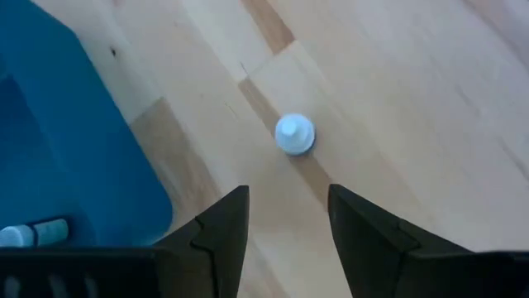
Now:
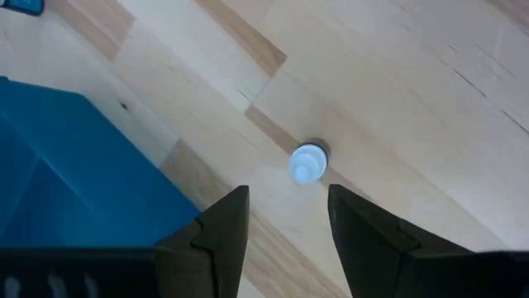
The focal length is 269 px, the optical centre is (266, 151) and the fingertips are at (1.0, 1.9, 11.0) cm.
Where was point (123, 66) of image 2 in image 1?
[128, 12]
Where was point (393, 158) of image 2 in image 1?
[376, 159]
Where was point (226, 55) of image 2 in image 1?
[236, 25]
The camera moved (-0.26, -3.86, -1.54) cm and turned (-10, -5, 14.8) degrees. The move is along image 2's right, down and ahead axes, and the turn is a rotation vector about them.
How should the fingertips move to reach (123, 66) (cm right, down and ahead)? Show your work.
Match in image 1: (128, 12)
Lens distortion: small
With the camera's turn undone = (128, 12) rotated by (10, 5, -14.8) degrees = (106, -4)
Parallax in y = -4 - 66 = -70 px
Pixels from centre = -4 - 151 = -155 px
Depth = (focal length · move down - pixels from centre · move ahead) / parallax = (269 · (-3.86) - (-155) · (-1.54)) / (-70) = (-1038.34 - 238.7) / (-70) = -1277.04 / (-70) = 18.2 cm
Right of the camera ≈ -9.8 cm
Down from the camera ≈ -5.9 cm
Offset = (right, down, depth) - fingertips = (-9.8, -5.9, 18.2) - (1.0, 1.9, 11.0) = (-10.8, -7.8, 7.2) cm
Between the fingers? no
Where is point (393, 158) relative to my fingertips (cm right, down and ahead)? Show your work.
Match in image 1: (376, 159)
Lens distortion: small
With the camera's turn undone = (376, 159) rotated by (10, 5, -14.8) degrees = (399, 78)
Parallax in y = 78 - 158 = -80 px
Pixels from centre = 78 - 151 = -73 px
Depth = (focal length · move down - pixels from centre · move ahead) / parallax = (269 · (-3.86) - (-73) · (-1.54)) / (-80) = (-1038.34 - 112.42) / (-80) = -1150.76 / (-80) = 14.4 cm
Right of the camera = (x - centre x) · depth / focal length = (393 - 266) · 14.4 / 269 = 6.8 cm
Down from the camera = (y - centre y) · depth / focal length = (158 - 151) · 14.4 / 269 = 0.4 cm
Offset = (right, down, depth) - fingertips = (6.8, 0.4, 14.4) - (1.0, 1.9, 11.0) = (5.8, -1.5, 3.4) cm
Between the fingers? no
